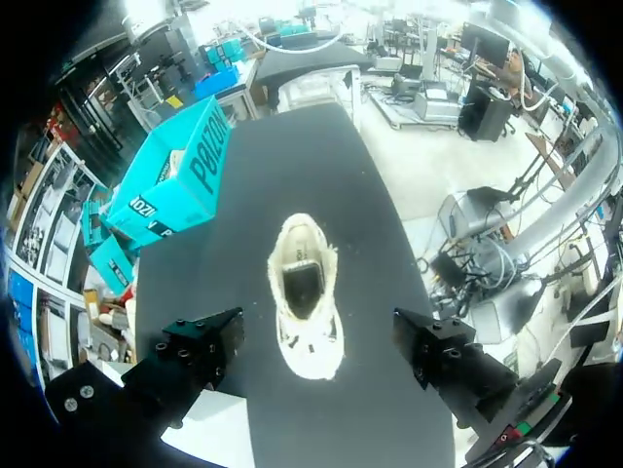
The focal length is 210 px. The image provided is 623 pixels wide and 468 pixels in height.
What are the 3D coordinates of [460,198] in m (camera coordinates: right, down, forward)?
(0.725, -0.212, 0.840)

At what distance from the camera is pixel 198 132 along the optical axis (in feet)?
1.26

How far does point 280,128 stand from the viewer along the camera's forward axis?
559 millimetres

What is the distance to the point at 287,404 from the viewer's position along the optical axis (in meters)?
0.26

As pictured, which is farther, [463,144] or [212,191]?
[463,144]

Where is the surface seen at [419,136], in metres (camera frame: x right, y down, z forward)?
(0.896, -0.910, 1.488)

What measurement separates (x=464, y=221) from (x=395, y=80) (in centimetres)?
177.9

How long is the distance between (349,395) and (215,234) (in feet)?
1.36

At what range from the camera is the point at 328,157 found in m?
0.47

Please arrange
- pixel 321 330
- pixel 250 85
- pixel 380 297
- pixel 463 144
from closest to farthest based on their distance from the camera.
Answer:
1. pixel 321 330
2. pixel 380 297
3. pixel 250 85
4. pixel 463 144

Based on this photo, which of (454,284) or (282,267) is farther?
(454,284)

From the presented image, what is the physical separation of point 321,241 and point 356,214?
11.4 centimetres

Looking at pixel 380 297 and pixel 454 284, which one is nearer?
pixel 380 297

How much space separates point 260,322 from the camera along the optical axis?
0.33 metres

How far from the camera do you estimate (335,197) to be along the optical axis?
1.363 feet

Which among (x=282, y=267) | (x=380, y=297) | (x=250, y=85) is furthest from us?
(x=250, y=85)

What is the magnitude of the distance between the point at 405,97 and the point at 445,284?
1871 millimetres

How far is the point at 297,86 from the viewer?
214.1cm

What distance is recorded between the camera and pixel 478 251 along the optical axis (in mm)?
775

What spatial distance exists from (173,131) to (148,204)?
0.41 metres

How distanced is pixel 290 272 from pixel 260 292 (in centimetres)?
11.1

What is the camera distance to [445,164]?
4.379 ft

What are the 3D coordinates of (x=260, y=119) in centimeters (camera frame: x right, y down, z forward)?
(-19.8, -42.0, 60.7)
